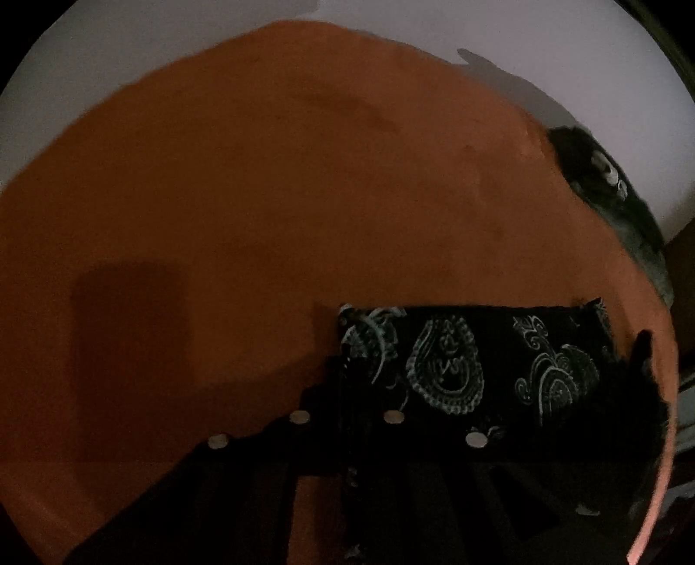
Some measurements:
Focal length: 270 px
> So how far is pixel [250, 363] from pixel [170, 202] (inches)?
4.5 in
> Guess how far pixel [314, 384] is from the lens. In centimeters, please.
12.0 cm
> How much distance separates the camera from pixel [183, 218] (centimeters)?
13.5 cm
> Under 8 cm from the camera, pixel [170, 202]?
Nope
